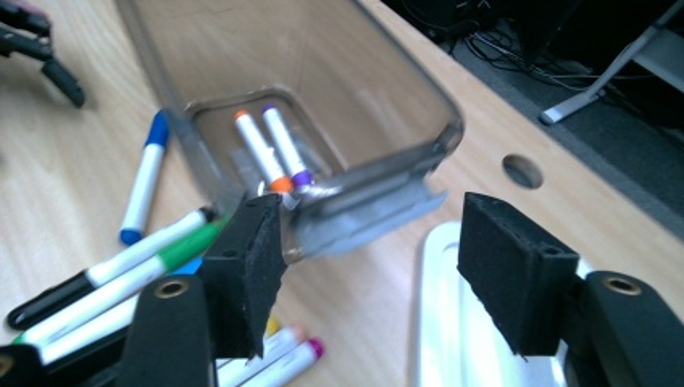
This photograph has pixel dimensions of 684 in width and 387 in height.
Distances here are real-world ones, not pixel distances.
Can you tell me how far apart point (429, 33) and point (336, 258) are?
1.687 m

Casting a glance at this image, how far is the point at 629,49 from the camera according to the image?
1.483 meters

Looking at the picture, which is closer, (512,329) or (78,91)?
(512,329)

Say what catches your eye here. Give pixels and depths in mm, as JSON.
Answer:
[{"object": "orange marker", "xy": [260, 149], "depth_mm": 311}]

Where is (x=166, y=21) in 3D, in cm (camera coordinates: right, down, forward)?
(-14.1, -13.9, 28.1)

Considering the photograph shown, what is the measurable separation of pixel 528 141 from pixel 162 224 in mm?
405

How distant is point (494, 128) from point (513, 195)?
9.9cm

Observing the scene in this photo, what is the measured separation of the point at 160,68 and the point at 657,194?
186.4cm

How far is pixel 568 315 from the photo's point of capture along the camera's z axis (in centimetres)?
6.9

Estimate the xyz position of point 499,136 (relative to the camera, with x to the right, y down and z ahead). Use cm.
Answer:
(18.8, -6.8, 41.6)

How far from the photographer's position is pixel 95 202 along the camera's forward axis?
0.273 metres

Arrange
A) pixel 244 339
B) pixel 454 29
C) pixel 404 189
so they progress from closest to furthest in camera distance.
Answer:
pixel 244 339, pixel 404 189, pixel 454 29

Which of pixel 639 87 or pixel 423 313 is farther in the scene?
pixel 639 87

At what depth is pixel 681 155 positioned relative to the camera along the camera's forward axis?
1.611 meters

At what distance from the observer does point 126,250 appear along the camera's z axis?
0.799 feet

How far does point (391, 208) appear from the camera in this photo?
0.643 feet

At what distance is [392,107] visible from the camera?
10.68 inches

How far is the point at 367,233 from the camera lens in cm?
17.8
